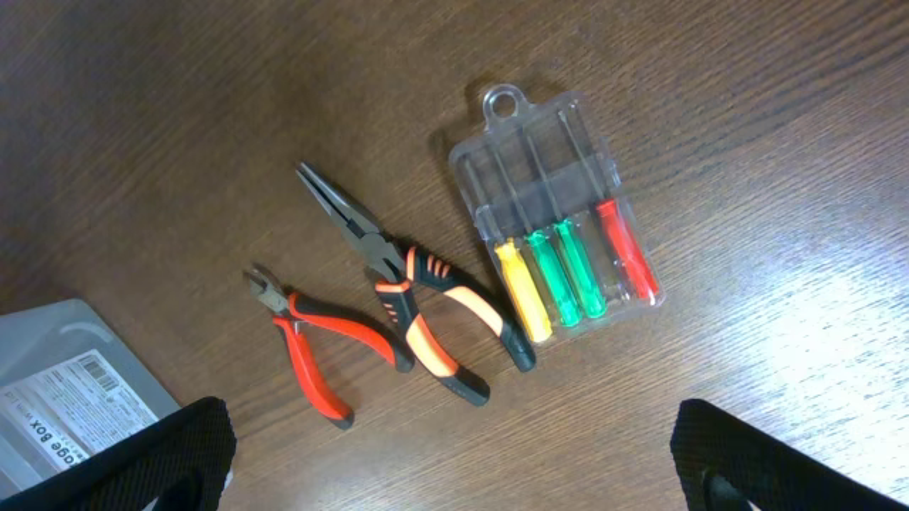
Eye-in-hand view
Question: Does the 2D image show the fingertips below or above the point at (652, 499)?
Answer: The fingertips appear above the point at (652, 499) in the 2D image.

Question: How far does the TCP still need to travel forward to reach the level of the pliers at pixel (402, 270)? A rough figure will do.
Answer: Looks like 6 inches.

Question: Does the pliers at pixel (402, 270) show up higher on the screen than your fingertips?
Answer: Yes.

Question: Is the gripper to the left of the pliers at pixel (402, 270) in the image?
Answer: no

